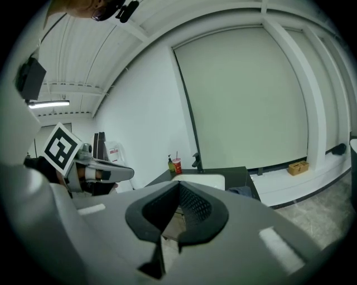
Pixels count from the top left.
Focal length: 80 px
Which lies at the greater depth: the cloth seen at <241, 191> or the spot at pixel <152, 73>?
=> spot at pixel <152, 73>
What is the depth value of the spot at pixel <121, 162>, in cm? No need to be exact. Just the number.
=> 150
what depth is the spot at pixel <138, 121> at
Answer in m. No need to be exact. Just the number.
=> 1.19
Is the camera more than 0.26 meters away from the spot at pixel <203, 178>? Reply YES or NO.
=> YES.
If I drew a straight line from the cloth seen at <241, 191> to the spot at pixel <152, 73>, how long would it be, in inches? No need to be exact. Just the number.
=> 60
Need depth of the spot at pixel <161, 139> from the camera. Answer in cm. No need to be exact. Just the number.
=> 104
